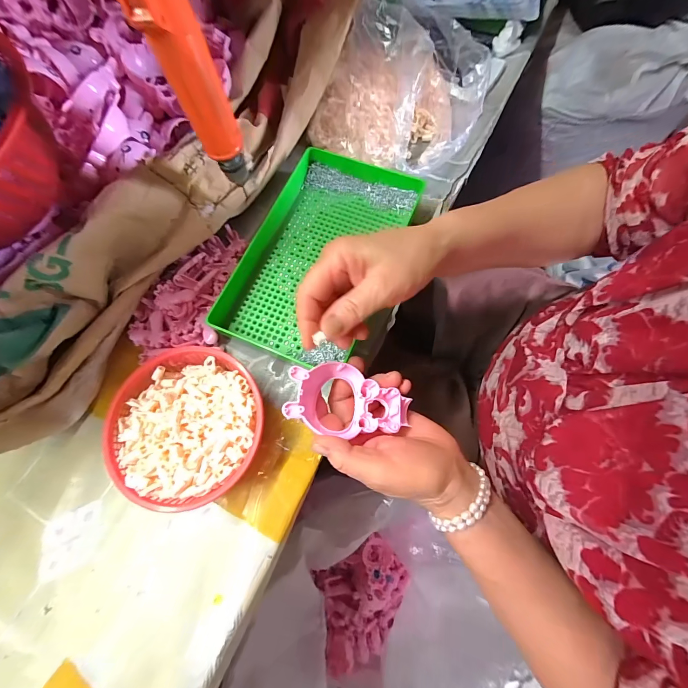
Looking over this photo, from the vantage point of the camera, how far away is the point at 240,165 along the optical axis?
299 mm

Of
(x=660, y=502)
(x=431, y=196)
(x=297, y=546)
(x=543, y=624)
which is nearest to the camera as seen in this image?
(x=660, y=502)

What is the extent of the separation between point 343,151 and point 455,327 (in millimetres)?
270

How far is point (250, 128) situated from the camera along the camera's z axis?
1.246ft

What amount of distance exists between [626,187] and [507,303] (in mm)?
170

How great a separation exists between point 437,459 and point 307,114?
0.41 metres

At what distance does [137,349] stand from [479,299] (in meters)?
0.41

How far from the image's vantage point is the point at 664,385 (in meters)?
0.20

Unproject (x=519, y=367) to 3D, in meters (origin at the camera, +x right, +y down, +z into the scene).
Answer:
(0.176, 0.024, 0.330)

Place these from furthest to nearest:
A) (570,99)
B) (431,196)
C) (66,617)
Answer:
1. (570,99)
2. (431,196)
3. (66,617)

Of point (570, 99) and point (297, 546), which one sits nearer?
point (297, 546)

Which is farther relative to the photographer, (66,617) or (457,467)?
(66,617)

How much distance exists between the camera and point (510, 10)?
0.43 m

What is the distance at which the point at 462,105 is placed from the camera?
41.7 cm

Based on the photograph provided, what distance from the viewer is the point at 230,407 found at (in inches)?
11.73

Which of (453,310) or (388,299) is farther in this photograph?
(453,310)

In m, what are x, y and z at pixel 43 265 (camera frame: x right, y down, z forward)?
(-0.261, -0.069, 0.286)

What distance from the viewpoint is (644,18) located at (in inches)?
19.81

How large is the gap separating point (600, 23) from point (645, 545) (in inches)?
28.07

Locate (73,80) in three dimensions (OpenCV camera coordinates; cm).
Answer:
(-30.4, -29.6, 36.8)

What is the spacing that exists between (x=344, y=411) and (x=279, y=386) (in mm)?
85

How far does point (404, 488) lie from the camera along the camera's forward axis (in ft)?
0.74

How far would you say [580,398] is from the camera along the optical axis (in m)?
0.26
